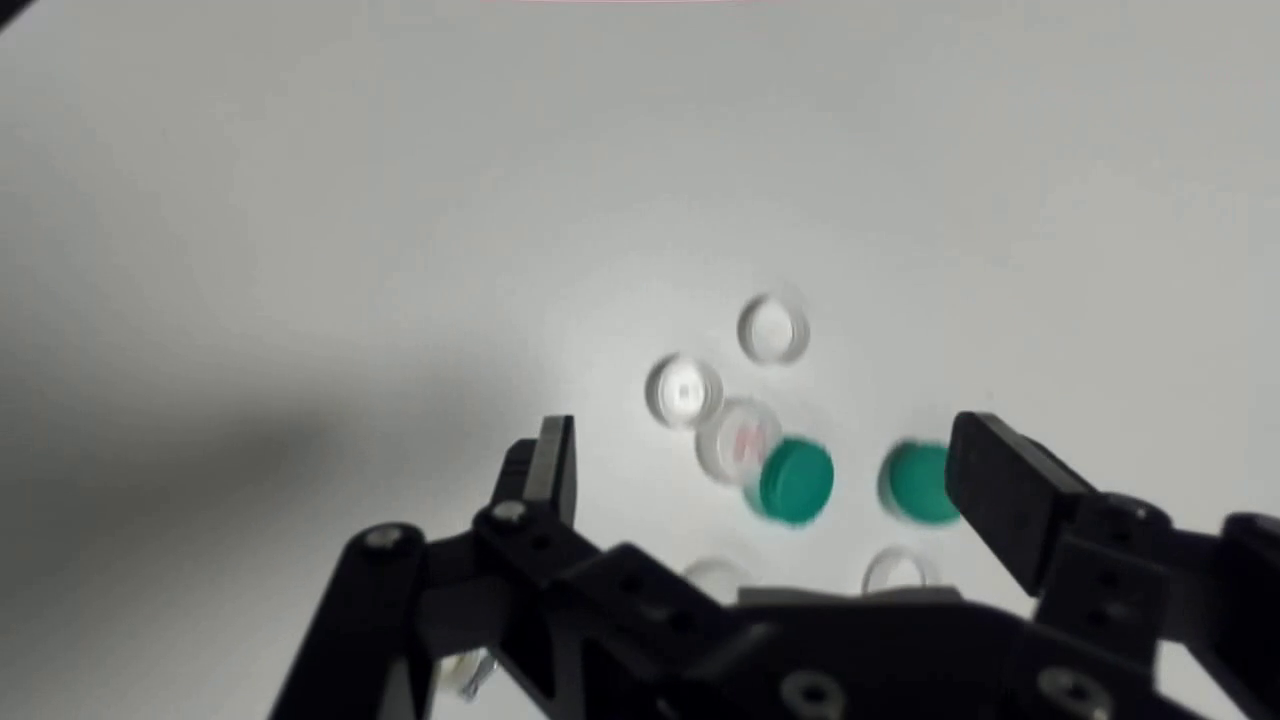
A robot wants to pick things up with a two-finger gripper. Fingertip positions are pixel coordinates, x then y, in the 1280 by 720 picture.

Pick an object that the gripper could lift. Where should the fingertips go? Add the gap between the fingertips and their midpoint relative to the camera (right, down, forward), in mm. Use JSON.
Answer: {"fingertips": [[710, 392], [820, 525]], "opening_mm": 88, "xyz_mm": [65, 48, 323]}

